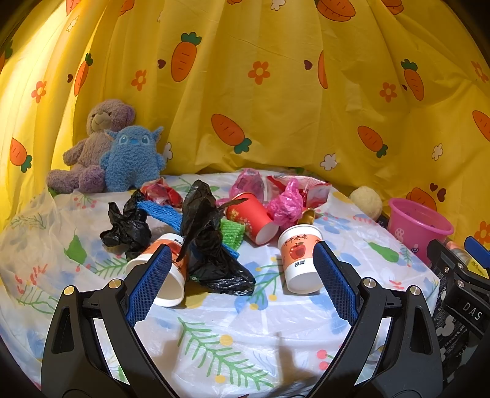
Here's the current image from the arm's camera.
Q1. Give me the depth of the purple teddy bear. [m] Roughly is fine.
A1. About 0.47 metres.

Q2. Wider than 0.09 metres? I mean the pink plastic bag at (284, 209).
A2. No.

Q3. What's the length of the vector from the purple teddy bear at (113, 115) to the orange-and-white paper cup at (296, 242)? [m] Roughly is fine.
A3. About 0.64 metres.

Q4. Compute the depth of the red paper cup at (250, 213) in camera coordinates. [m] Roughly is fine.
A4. About 0.31 metres.

